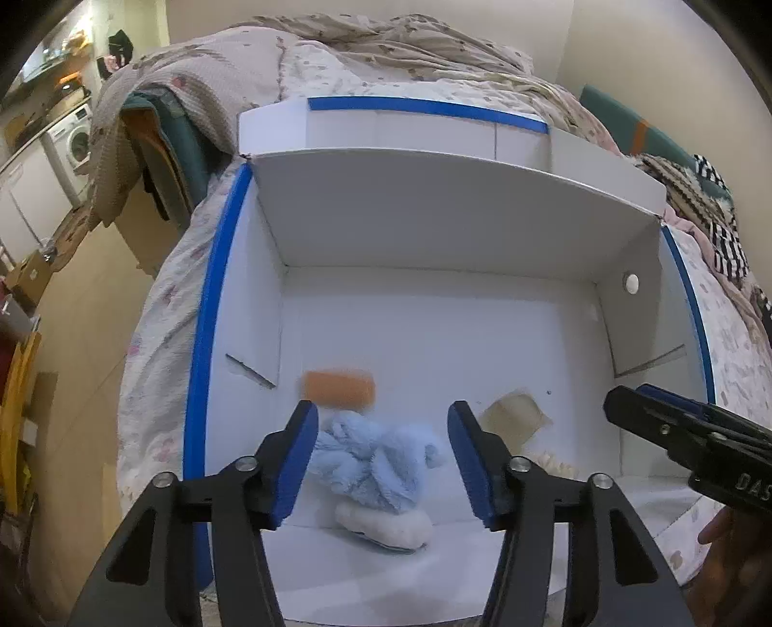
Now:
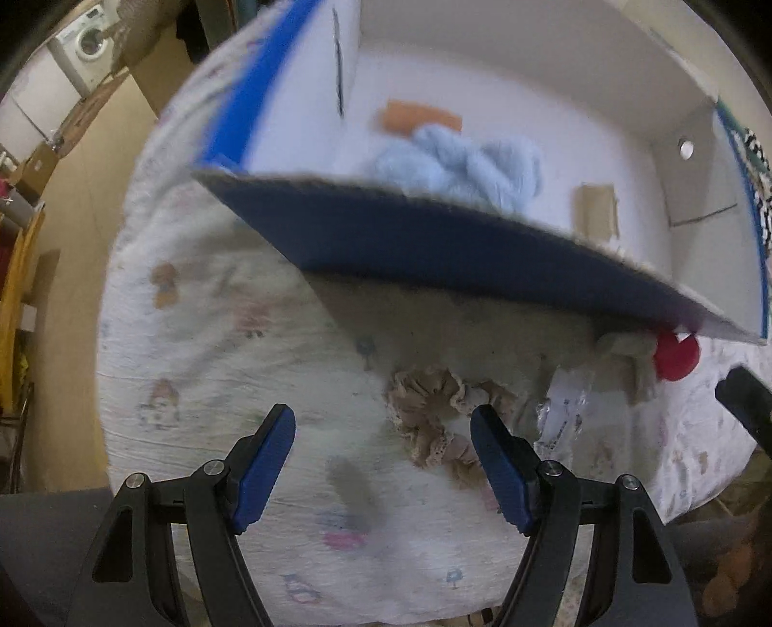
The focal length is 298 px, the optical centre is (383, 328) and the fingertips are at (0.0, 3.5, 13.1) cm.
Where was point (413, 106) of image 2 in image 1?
[328, 376]
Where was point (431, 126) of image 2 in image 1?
[343, 415]
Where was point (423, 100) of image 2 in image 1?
[339, 362]
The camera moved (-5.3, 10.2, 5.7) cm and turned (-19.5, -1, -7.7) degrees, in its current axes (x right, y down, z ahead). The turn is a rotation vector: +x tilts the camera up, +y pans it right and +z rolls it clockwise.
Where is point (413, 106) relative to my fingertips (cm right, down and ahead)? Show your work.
Same point in image 1: (328, 376)
Lens distortion: too large to triangulate
Depth by eye ≈ 15.3 cm
Right of the camera ≈ 2.0 cm
Down from the camera ≈ -14.4 cm
Offset = (right, down, depth) - fingertips = (2.0, -14.4, 15.3) - (0.0, 3.5, 13.1) = (2.0, -17.9, 2.2) cm
If I closed now, would that point be between the fingertips? no
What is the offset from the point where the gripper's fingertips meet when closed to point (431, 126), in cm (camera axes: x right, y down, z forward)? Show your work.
Same point in image 1: (343, 415)
Lens distortion: too large to triangulate
Depth by eye ≈ 13.9 cm
Right of the camera ≈ 2.8 cm
Down from the camera ≈ -11.4 cm
Offset = (right, down, depth) - fingertips = (2.8, -11.4, 13.9) - (0.0, 3.5, 13.1) = (2.8, -14.9, 0.8) cm
If I closed now, would that point be between the fingertips? no
